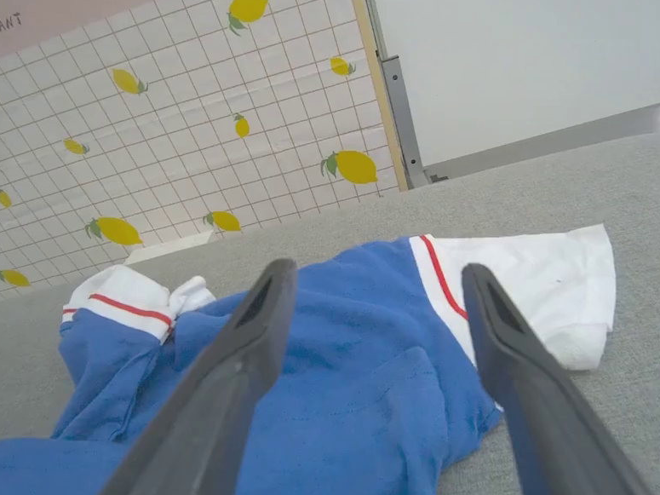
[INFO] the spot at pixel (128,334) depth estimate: 279 mm.
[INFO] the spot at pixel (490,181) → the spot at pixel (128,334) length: 324 mm.
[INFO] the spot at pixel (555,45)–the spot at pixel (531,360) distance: 1107 mm.
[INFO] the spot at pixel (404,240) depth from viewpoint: 297 mm.
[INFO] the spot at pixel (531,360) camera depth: 71 mm.
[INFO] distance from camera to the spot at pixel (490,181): 385 mm.
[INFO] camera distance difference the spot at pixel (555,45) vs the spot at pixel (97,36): 135 mm.
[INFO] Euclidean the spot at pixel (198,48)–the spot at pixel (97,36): 185 mm.
